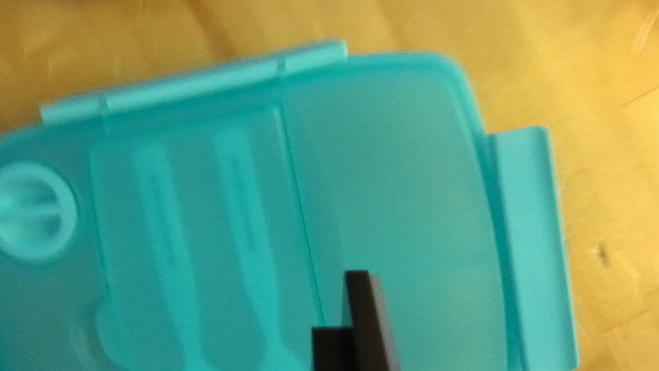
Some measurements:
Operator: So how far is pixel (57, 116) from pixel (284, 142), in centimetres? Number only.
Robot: 9.5
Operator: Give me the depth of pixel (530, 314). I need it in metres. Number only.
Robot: 0.291
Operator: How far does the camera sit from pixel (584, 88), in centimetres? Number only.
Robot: 36.3
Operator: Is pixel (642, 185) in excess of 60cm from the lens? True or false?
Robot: false
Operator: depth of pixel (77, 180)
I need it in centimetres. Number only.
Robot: 28.9
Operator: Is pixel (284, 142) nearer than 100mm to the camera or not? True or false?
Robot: false
